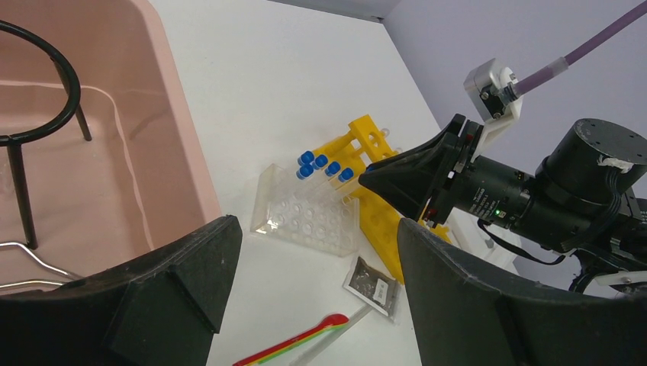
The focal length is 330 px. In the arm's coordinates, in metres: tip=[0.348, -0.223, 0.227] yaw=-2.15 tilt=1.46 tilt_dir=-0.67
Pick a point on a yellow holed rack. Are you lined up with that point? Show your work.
Yellow holed rack: pixel (378, 215)
Spot straight below the gripper: (184, 303)
Error right in the image ≈ 0.241 m
Error up in the image ≈ 0.153 m
Image right, in the arm's axes = (cos(yaw), sin(yaw)) = (cos(-2.15), sin(-2.15)) = (-0.547, -0.837)
Image up, in the arm's axes = (-sin(yaw), cos(yaw)) = (0.837, -0.547)
Move = error right × image right + error up × image up = 0.241 × (-0.547, -0.837) + 0.153 × (0.837, -0.547) = (-0.004, -0.285) m
New position = tip + move = (0.348, -0.223) + (-0.004, -0.285) = (0.344, -0.508) m
Distance to move = √((-0.004)² + (-0.285)²) = 0.285 m
Lined up (within 0.02 m)? 0.285 ≥ 0.02, so no
